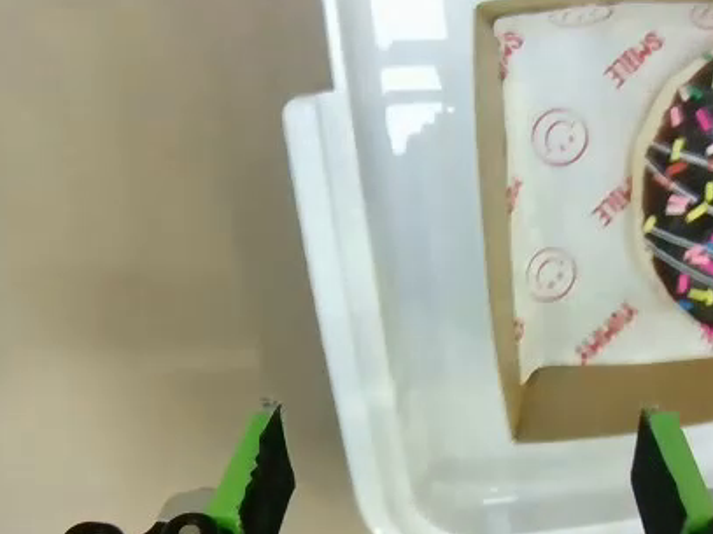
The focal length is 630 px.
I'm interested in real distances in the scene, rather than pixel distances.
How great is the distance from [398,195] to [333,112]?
35 mm

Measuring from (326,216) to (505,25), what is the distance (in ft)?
0.256

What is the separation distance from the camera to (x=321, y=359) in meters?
0.231

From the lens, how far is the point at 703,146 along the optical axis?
14.6 cm

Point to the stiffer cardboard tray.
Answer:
[691,407]

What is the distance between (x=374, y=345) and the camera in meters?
0.200

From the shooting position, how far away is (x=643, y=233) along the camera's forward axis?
16.6 centimetres

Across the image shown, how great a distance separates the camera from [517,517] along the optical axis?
21.9 cm

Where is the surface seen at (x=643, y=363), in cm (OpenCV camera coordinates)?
(9.9, 3.4, 20.2)

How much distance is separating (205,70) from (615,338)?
166 millimetres

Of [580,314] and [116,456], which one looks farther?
[116,456]

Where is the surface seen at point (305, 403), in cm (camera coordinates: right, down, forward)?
(-2.0, 5.2, 23.8)

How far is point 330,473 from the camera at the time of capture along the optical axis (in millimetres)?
248

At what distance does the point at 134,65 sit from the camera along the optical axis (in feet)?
0.677

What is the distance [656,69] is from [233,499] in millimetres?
166

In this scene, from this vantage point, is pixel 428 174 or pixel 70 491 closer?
pixel 428 174

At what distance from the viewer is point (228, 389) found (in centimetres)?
24.2

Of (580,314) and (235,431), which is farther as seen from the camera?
(235,431)
